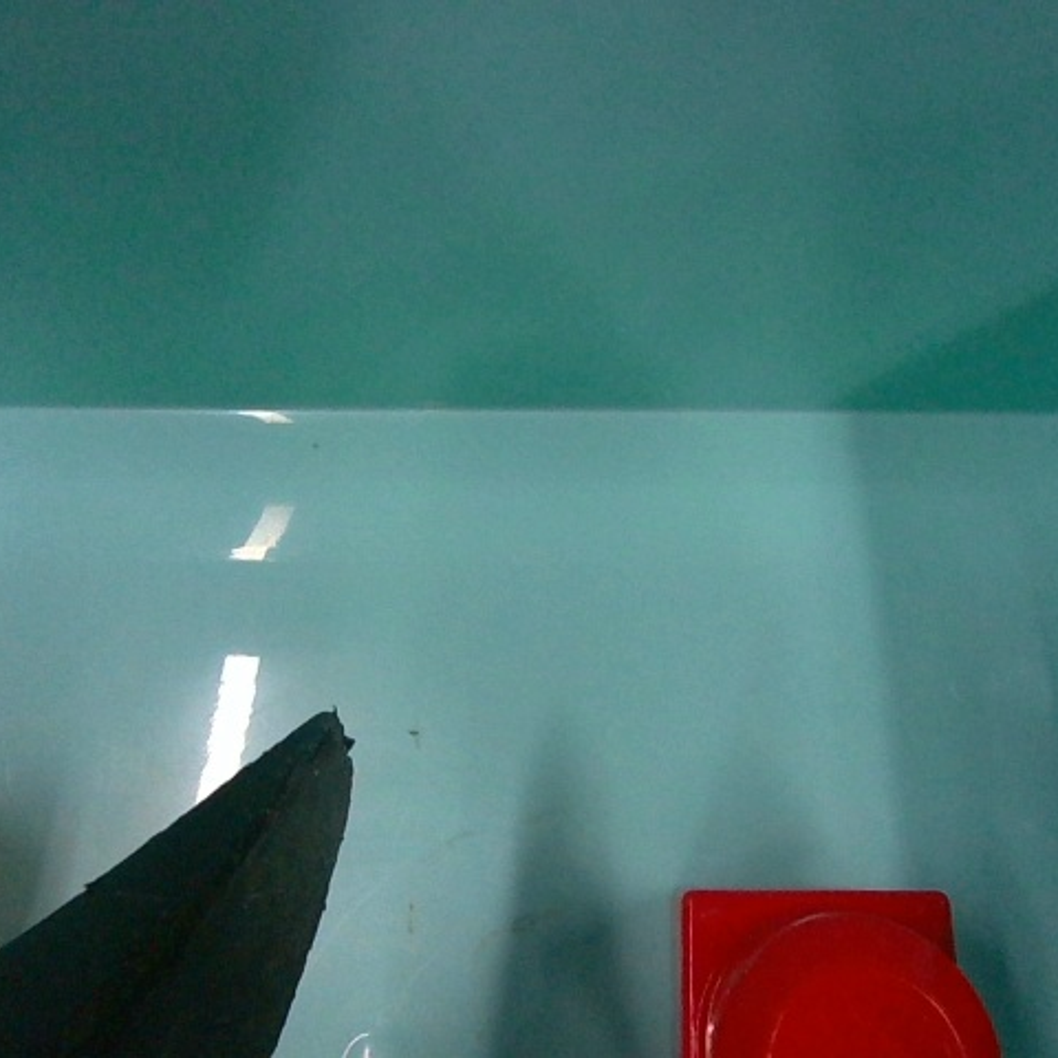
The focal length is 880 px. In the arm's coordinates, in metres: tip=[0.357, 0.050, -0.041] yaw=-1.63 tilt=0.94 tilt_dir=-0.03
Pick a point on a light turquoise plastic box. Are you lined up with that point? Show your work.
Light turquoise plastic box: at (580, 221)
Going straight down, the gripper lands at: (702, 798)
Gap right in the picture ≈ -0.018 m
Gap up in the picture ≈ 0.070 m
Picture right, in the arm's axes = (cos(yaw), sin(yaw)) = (cos(-1.63), sin(-1.63)) = (-0.059, -0.998)
Picture up, in the arm's axes = (-sin(yaw), cos(yaw)) = (0.998, -0.059)
Move = gap right · picture right + gap up · picture up = -0.018 · (-0.059, -0.998) + 0.070 · (0.998, -0.059) = (0.071, 0.014) m
Target = tip + move = (0.357, 0.050) + (0.071, 0.014) = (0.428, 0.064) m
Distance to move = √(0.071² + 0.014²) = 0.072 m
Lined up (within 0.02 m)? 0.072 ≥ 0.02, so no
